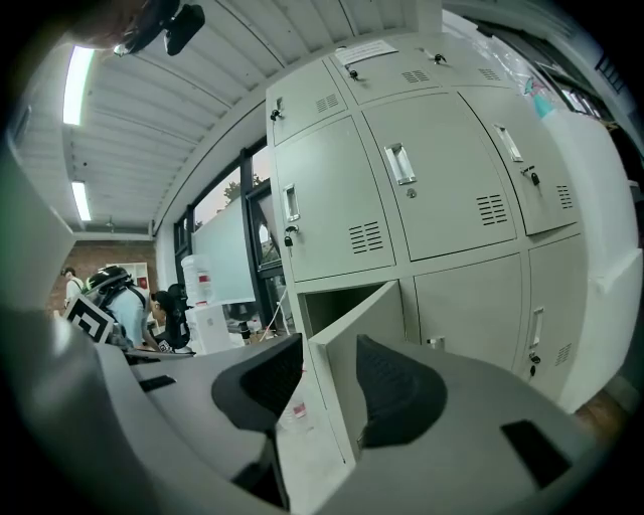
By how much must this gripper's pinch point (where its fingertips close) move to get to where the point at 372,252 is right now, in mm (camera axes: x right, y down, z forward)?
(114, -68, 221)

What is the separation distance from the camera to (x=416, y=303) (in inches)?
11.52

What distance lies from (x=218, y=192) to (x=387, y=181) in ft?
8.064

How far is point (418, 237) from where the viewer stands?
289 millimetres

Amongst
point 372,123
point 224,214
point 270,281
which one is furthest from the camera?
point 224,214

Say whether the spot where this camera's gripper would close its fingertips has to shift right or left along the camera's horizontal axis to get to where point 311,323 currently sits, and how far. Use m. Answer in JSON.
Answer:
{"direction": "left", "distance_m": 0.030}

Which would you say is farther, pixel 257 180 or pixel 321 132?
pixel 257 180

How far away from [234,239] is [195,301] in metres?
0.827

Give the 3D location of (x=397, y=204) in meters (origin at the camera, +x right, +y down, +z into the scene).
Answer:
(0.161, -0.121, 0.303)

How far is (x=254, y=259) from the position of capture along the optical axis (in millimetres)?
1451

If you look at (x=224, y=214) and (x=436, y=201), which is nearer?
(x=436, y=201)

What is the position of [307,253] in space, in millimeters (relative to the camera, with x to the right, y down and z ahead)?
(-44, -15, 392)

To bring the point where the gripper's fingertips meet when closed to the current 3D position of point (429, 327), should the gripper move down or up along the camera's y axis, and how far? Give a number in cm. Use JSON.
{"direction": "down", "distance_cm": 9.5}

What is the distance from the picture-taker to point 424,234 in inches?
11.17

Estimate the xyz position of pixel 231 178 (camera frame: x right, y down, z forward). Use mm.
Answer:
(-1254, -1109, 1743)

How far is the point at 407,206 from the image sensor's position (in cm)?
29.5

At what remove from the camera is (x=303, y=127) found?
392mm

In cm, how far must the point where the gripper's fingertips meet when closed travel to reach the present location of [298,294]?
31.5

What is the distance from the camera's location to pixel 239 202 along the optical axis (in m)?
1.632

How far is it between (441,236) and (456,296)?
13.0cm

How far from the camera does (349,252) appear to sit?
1.144ft

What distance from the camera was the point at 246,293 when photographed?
160.3cm

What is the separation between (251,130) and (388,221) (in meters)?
2.024

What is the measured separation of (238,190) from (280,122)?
157.9cm

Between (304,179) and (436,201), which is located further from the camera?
(304,179)

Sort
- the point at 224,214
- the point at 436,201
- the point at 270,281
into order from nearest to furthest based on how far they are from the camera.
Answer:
the point at 436,201
the point at 270,281
the point at 224,214

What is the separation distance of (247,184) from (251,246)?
0.736 m
